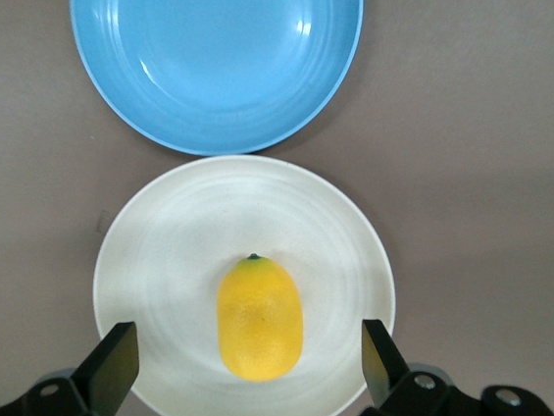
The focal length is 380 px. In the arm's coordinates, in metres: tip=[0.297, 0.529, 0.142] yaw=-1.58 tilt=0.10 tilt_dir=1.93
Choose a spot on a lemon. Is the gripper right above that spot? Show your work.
Lemon: pixel (258, 304)
Spot straight below the gripper: (275, 241)
Gap right in the image ≈ -0.007 m
Gap up in the image ≈ -0.027 m
Image right, in the arm's axes = (cos(yaw), sin(yaw)) = (cos(-1.58), sin(-1.58)) = (-0.009, -1.000)
Image up, in the arm's axes = (-sin(yaw), cos(yaw)) = (1.000, -0.009)
Move = gap right × image right + gap up × image up = -0.007 × (-0.009, -1.000) + (-0.027) × (1.000, -0.009) = (-0.027, 0.007) m
New position = tip + move = (0.297, 0.529) + (-0.027, 0.007) = (0.270, 0.536) m
Length of the move = √((-0.027)² + 0.007²) = 0.028 m
Lined up (within 0.02 m)? 0.028 ≥ 0.02, so no
